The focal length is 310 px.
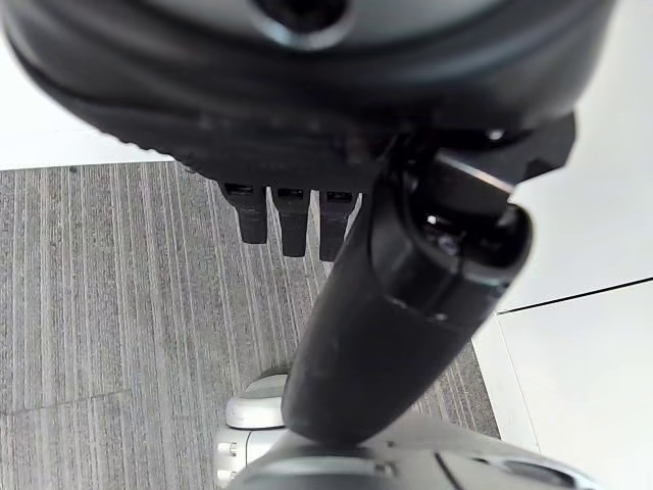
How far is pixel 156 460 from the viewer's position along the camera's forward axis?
0.52 metres

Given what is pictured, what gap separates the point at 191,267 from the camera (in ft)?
1.99

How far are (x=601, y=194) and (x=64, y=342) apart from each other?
0.85m

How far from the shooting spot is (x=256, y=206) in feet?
0.40

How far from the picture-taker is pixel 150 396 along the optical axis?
543 mm

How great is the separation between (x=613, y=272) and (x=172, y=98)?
1.547 feet

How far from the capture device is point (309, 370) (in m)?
0.07

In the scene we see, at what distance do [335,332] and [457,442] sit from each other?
4.14 inches

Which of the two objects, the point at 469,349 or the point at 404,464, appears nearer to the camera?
the point at 404,464

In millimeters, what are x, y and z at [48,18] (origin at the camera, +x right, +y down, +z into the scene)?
(-37, -30, 38)

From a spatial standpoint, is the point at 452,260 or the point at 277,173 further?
the point at 277,173

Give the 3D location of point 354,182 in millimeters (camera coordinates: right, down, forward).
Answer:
(4, -20, 82)

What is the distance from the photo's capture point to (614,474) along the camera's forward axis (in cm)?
40.3

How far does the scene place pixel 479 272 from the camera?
47 mm

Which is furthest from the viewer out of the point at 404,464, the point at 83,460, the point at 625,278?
the point at 83,460

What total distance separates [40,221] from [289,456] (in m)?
0.77

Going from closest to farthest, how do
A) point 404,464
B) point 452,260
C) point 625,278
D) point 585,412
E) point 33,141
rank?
point 452,260
point 404,464
point 625,278
point 585,412
point 33,141

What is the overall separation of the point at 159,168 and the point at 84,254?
221mm

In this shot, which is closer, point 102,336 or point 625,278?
point 625,278

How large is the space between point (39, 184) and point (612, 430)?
3.413 feet

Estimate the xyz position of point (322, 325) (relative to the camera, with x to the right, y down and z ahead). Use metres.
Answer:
(-0.004, 0.015, 0.068)

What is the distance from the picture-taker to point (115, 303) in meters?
0.57

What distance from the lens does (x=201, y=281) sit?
1.982 ft
